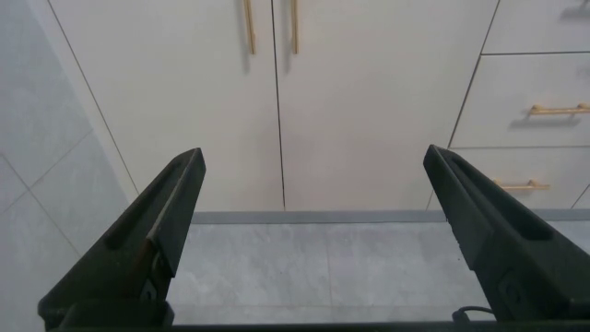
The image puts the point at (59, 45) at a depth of 56 centimetres.
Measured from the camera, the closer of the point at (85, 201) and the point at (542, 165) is the point at (85, 201).
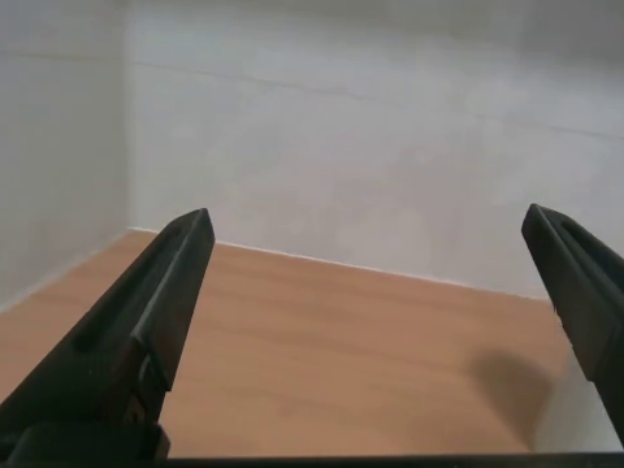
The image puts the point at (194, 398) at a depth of 56 centimetres.
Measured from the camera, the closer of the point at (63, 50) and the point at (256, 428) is the point at (256, 428).
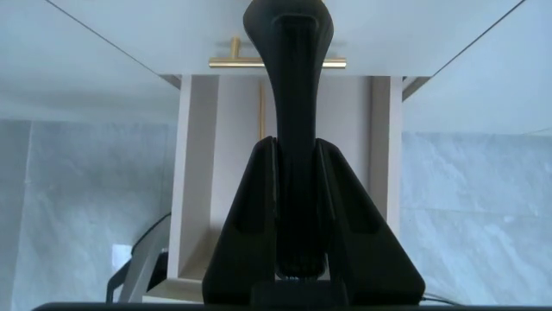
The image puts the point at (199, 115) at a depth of 52 centimetres.
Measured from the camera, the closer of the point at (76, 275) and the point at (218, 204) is the point at (218, 204).
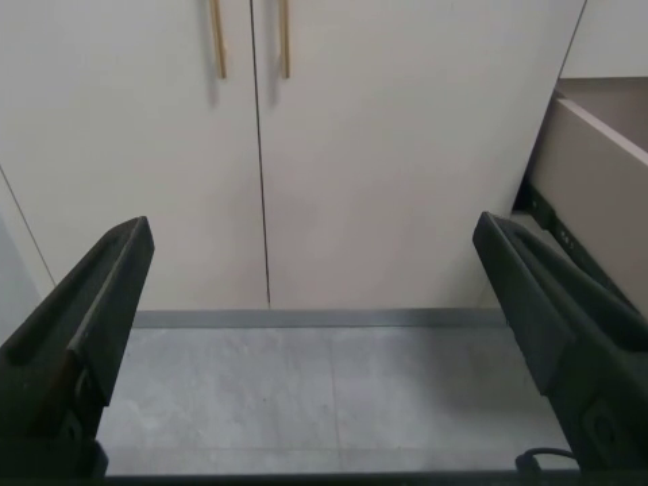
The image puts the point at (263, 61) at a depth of 56 centimetres.
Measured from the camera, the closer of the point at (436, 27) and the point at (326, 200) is the point at (436, 27).
